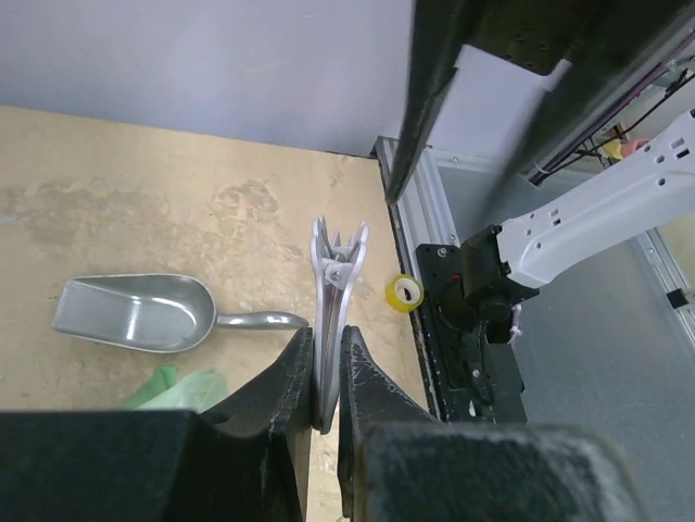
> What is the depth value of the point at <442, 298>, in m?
0.543 meters
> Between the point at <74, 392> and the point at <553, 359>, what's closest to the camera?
the point at <74, 392>
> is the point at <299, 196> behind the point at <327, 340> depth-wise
yes
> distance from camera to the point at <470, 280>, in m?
0.463 meters
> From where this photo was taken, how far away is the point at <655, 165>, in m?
0.312 meters
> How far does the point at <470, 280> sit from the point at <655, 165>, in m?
0.201 meters
